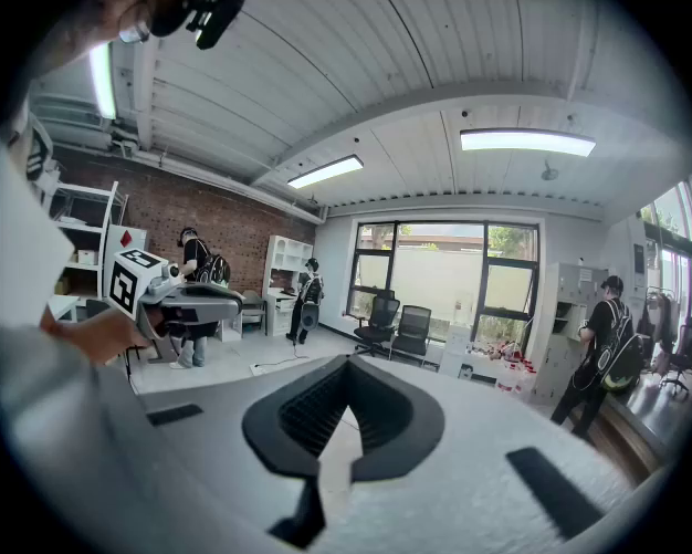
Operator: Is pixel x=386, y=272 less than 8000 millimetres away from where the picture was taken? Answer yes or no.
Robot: Yes.
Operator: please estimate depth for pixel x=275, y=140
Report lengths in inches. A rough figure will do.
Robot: 67 inches.
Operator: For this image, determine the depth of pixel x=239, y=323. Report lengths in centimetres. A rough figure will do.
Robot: 250 centimetres.
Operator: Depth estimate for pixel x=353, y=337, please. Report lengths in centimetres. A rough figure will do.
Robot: 338 centimetres.
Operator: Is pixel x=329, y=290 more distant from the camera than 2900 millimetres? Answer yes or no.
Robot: Yes.
